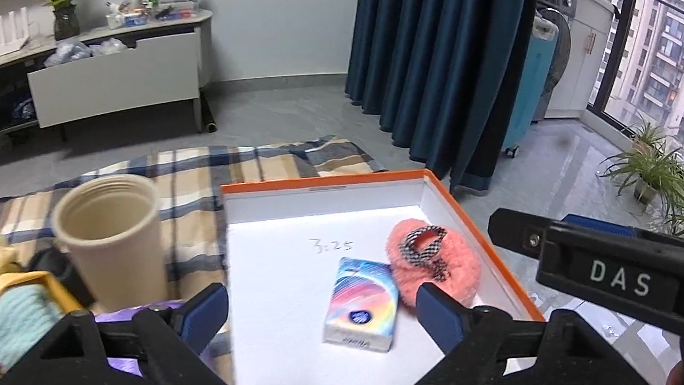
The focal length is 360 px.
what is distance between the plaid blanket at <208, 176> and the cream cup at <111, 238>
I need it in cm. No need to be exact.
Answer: about 24 cm
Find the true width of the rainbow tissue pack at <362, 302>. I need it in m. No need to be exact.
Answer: about 0.05 m
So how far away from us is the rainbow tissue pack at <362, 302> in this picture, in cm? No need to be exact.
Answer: about 27 cm
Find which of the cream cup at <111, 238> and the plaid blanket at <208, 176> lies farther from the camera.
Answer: the plaid blanket
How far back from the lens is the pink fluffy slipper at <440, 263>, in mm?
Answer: about 275 mm
